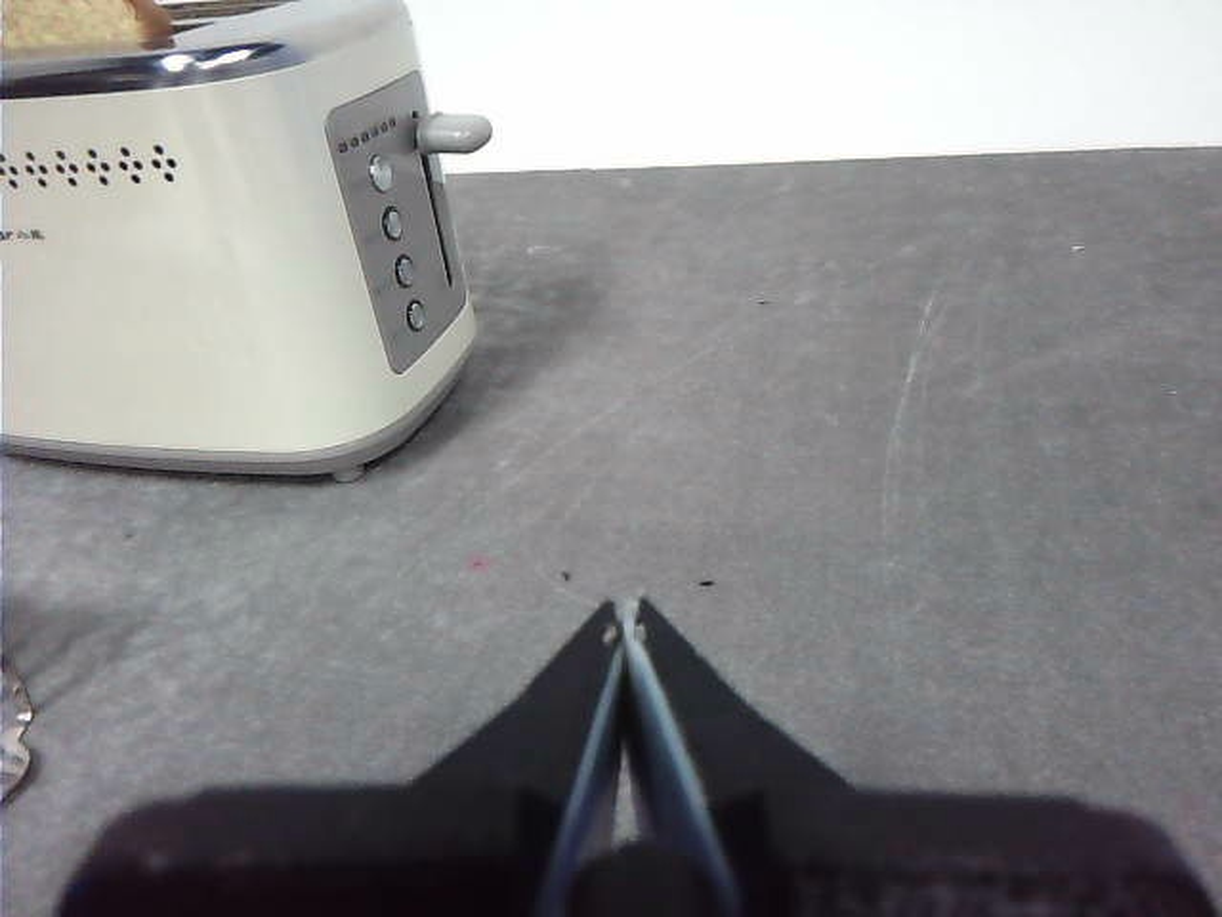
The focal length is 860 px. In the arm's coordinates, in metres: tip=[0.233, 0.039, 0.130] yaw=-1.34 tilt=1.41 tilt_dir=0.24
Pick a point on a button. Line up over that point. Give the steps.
Button: pixel (382, 174)
Spot straight below the gripper: below the picture
Offset right in the picture ≈ -0.100 m
Offset up in the picture ≈ 0.266 m
Picture right, in the arm's axes = (cos(yaw), sin(yaw)) = (cos(-1.34), sin(-1.34)) = (0.229, -0.973)
Picture up, in the arm's axes = (-sin(yaw), cos(yaw)) = (0.973, 0.229)
Move = offset right × picture right + offset up × picture up = -0.100 × (0.229, -0.973) + 0.266 × (0.973, 0.229) = (0.236, 0.158) m
Target = tip + move = (0.233, 0.039) + (0.236, 0.158) = (0.469, 0.197) m
Length of the move = √(0.236² + 0.158²) = 0.284 m
Lined up before moving (within 0.02 m)? 0.284 ≥ 0.02, so no
